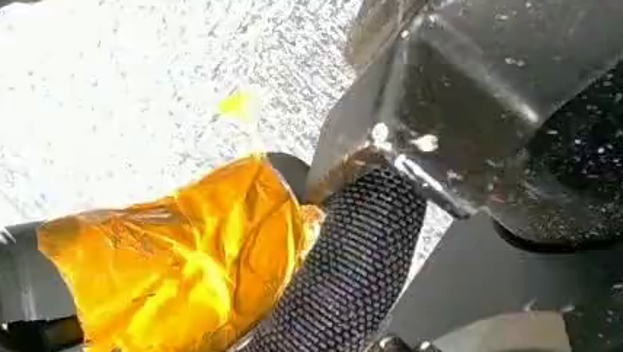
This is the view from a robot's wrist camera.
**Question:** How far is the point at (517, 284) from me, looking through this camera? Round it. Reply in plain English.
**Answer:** Estimated at 0.11 m.

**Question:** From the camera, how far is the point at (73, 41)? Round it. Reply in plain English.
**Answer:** Maybe 1.09 m.

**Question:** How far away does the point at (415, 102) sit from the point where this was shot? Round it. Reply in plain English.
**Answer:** The depth is 0.07 m.

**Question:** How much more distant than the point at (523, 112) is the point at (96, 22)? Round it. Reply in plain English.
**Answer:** Close to 0.97 m.

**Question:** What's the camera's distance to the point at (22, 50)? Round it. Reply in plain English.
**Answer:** Around 1.16 m.

